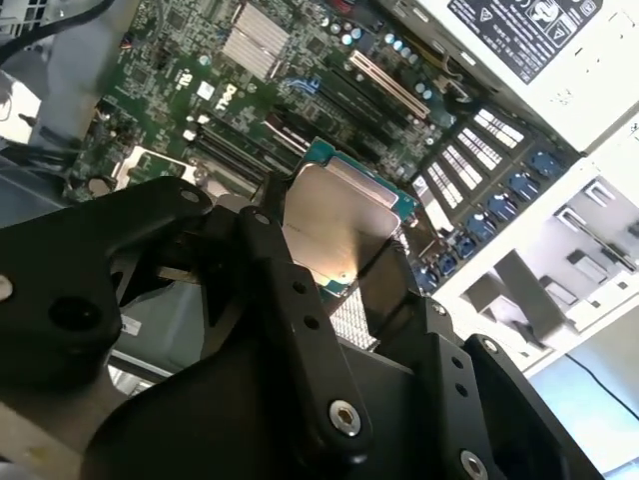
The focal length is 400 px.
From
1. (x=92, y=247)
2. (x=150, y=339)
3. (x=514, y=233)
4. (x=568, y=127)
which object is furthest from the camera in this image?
(x=150, y=339)

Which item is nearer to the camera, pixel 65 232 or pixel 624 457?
pixel 65 232

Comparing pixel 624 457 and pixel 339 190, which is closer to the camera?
pixel 339 190

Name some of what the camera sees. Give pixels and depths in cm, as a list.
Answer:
- cpu (339,225): 14.5 cm

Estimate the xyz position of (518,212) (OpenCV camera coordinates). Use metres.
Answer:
(0.134, -0.018, 0.264)

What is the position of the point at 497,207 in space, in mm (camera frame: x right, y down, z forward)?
(130, -23, 286)

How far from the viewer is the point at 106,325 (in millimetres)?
62

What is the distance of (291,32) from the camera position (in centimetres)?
33.2

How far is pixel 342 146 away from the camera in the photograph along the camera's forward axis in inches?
15.12

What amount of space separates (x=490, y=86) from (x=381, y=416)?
0.875 feet

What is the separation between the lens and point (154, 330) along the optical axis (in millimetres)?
366

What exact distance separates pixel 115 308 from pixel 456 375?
0.231ft

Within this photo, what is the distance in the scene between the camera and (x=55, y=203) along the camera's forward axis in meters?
0.406

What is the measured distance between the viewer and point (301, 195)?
139 millimetres

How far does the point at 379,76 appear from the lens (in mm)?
340

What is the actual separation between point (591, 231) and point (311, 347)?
1.650 feet

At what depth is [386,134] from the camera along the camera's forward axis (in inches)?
14.93

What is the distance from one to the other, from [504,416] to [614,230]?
18.59 inches
